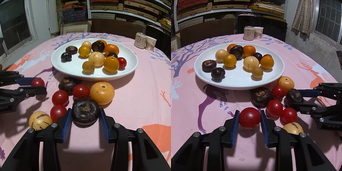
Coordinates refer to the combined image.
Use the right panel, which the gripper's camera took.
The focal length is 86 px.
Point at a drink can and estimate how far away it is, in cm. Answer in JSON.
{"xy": [249, 33], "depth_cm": 41.9}
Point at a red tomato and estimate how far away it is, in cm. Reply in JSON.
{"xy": [249, 118], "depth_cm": 10.3}
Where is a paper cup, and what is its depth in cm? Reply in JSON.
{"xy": [258, 33], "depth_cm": 44.8}
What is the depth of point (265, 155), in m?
0.103
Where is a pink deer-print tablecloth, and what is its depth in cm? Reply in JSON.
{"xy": [180, 111], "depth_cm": 13.3}
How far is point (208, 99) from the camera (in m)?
0.162
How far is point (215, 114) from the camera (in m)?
0.143
